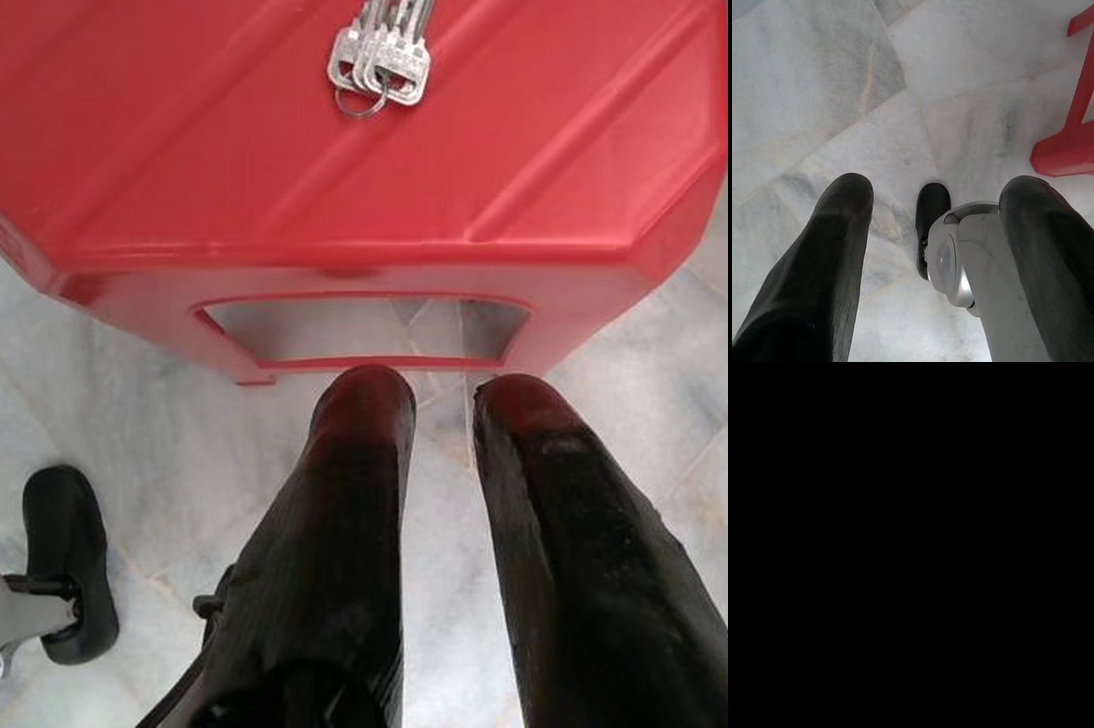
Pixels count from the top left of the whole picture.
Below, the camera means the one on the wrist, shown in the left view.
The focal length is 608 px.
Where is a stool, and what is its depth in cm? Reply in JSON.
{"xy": [208, 168], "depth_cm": 19.6}
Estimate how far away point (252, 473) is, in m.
0.62
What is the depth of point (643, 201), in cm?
19.8
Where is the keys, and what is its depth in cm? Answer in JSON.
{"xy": [380, 62], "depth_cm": 19.3}
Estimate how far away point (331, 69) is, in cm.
19.4
